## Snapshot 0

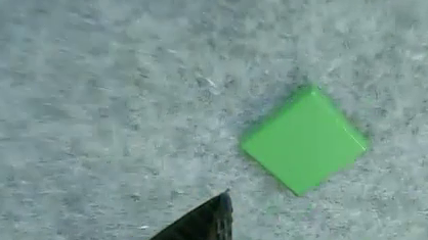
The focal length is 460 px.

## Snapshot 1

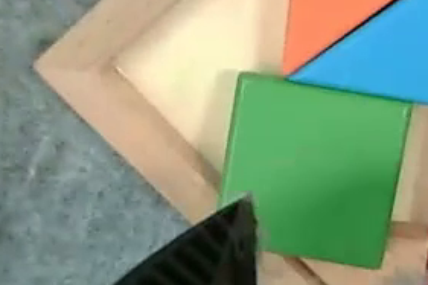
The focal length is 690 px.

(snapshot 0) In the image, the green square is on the right.
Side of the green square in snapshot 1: right.
